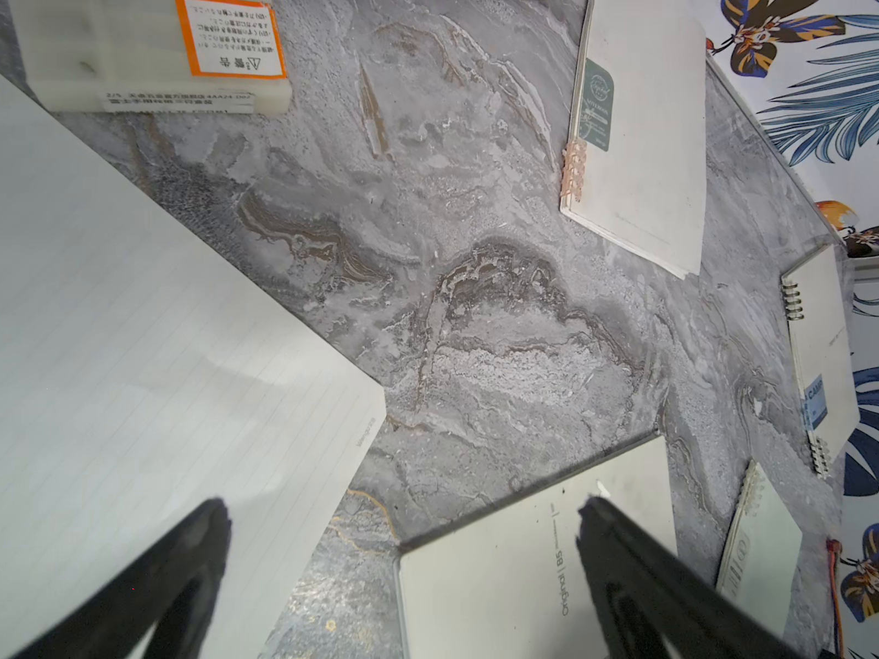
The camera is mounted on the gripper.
sideways alignment to the page at <110, 385> - 126 millimeters to the left
pre-approach end effector alignment for the cream card notebook cover at <633, 168> - 199 millimeters to the right / 47 millimeters up
depth to the page at <110, 385> - 155 millimeters
